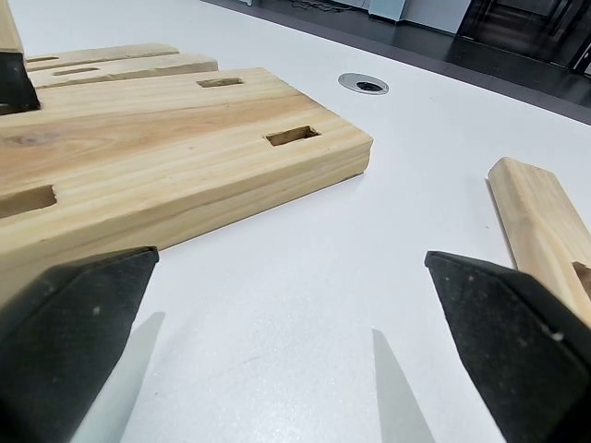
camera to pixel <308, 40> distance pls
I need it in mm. About 419 millimeters from the camera.
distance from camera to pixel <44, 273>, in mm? Maybe 64 millimeters.
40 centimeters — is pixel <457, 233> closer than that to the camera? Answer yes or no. yes
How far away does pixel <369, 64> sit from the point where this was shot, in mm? That's 377 millimeters.
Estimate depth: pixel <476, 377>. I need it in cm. Estimated at 7.2 centimeters.
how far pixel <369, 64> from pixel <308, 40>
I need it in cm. Close to 10.9 centimeters.
